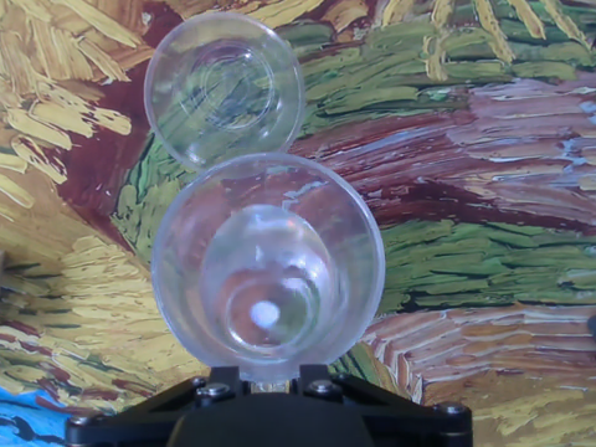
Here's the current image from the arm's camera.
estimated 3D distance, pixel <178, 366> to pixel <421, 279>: 0.184 metres
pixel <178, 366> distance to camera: 0.400 metres
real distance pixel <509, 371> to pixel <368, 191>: 0.179 metres
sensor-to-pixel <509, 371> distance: 0.425 metres
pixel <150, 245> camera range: 0.372 metres
